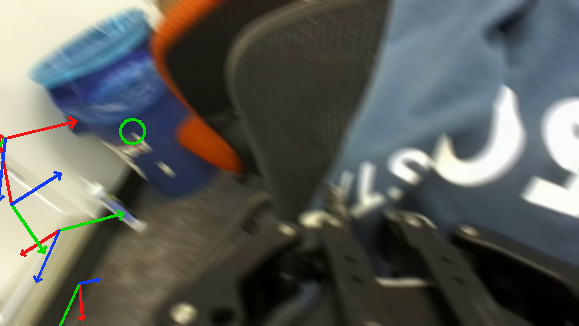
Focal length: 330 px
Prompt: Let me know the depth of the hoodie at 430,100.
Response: 16 centimeters

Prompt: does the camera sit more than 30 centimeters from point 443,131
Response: no

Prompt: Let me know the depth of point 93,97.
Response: 130 centimeters

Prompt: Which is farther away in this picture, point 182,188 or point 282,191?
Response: point 182,188

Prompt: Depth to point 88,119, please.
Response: 138 centimeters

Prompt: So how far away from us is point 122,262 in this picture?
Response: 163 centimeters

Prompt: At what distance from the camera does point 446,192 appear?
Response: 15 centimeters

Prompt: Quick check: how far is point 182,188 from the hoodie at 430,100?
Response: 171 centimeters

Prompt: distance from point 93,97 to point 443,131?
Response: 144 centimeters

